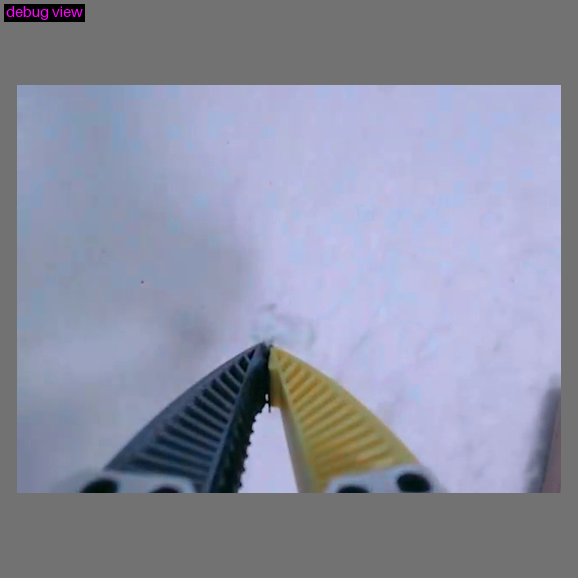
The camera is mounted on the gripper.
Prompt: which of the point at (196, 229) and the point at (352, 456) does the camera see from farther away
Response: The point at (196, 229).

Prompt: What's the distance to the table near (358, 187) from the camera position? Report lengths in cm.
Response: About 15.3cm.

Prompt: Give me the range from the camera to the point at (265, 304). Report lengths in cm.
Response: About 15.1cm.

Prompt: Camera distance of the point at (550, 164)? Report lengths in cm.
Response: About 15.6cm.

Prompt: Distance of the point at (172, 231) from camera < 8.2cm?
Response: No.

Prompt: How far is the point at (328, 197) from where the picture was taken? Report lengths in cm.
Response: About 15.3cm.

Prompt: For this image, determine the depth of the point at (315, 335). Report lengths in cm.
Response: About 15.2cm.

